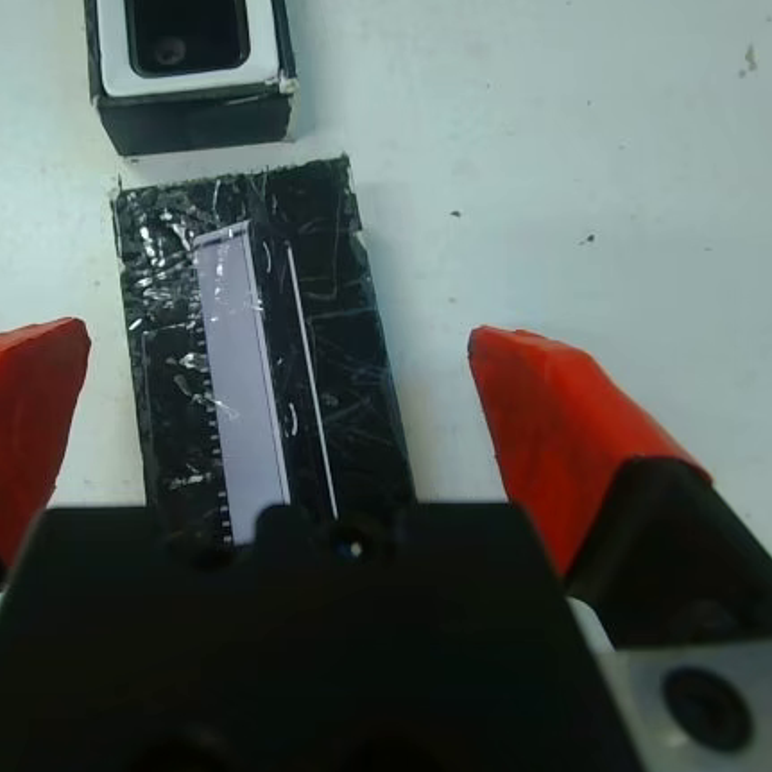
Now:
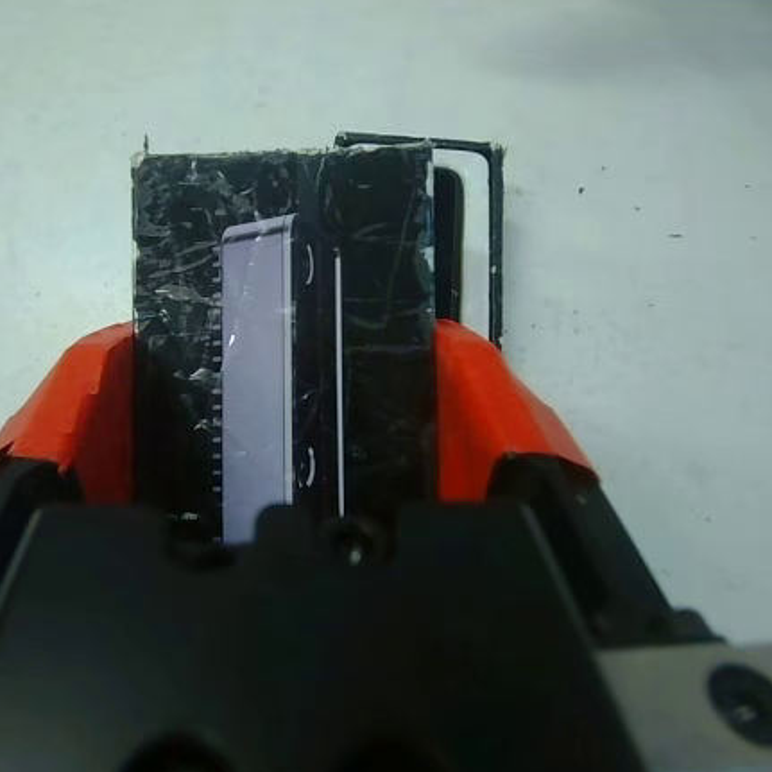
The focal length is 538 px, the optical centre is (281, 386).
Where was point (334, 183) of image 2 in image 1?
moved
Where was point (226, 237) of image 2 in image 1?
moved
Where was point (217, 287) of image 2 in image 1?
moved
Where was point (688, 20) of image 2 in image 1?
out of view
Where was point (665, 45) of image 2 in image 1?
out of view
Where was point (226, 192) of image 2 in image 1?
moved
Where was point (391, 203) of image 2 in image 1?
moved
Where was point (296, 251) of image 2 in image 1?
moved
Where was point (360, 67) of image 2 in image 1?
out of view
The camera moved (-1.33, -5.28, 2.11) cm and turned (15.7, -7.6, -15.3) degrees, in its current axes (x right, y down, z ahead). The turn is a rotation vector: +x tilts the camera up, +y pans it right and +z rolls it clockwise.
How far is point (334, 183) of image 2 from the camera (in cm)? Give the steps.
Match in image 1: it moved, so can't triangulate
Depth by eye ≈ 10.9 cm
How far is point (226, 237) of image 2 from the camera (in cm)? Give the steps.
Match in image 1: it moved, so can't triangulate
Depth by eye ≈ 11.1 cm
